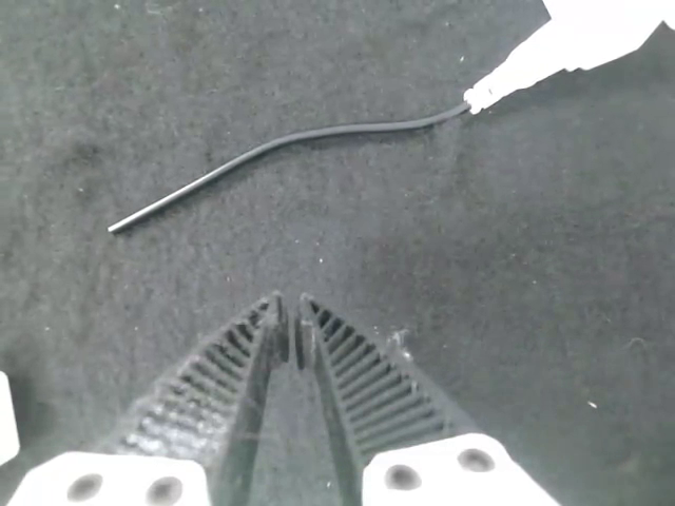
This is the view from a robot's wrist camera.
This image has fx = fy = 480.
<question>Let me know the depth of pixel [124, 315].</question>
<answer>161mm</answer>
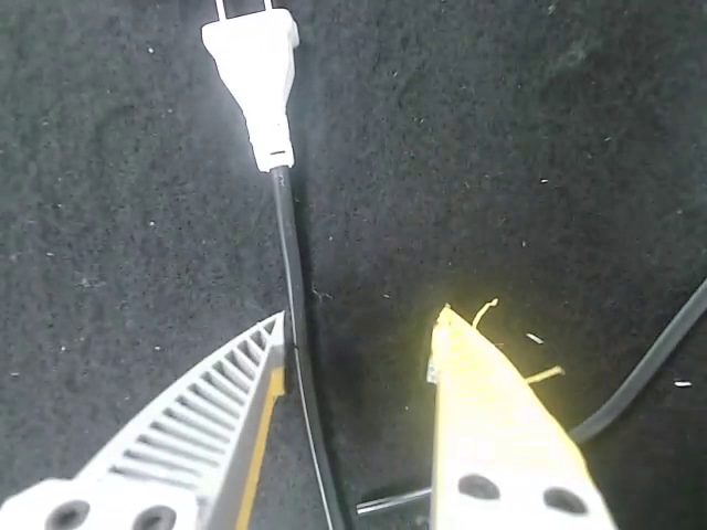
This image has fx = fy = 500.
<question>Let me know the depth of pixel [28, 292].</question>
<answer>151mm</answer>
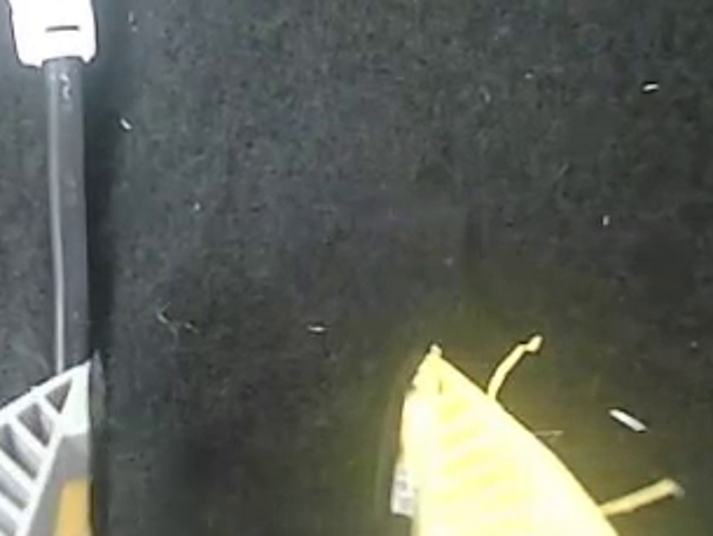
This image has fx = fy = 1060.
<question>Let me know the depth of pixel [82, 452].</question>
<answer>110mm</answer>
